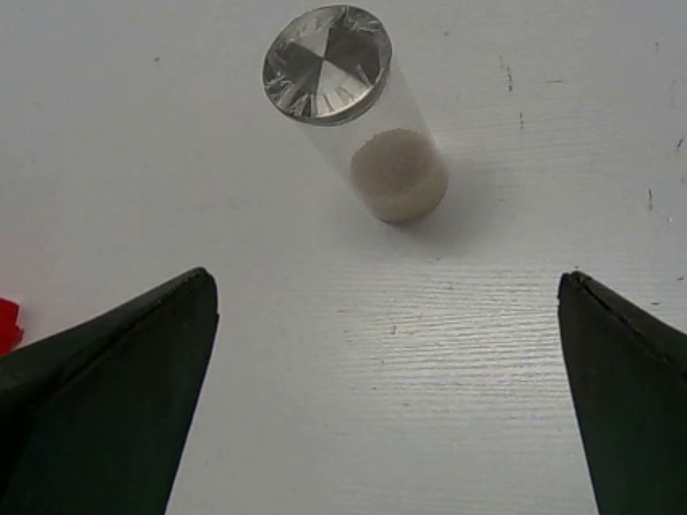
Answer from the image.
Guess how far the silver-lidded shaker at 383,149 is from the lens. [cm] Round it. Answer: The camera is 35 centimetres from the silver-lidded shaker at 383,149.
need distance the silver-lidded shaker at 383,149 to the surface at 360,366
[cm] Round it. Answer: roughly 15 centimetres
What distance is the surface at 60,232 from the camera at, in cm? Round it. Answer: I'd say 55 centimetres.
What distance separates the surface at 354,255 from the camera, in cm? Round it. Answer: Roughly 45 centimetres from the viewpoint.
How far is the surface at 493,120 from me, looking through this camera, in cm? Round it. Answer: Somewhere near 44 centimetres.
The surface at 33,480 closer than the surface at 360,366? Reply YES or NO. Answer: YES
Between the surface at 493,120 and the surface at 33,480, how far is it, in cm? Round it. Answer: Estimated: 41 centimetres.
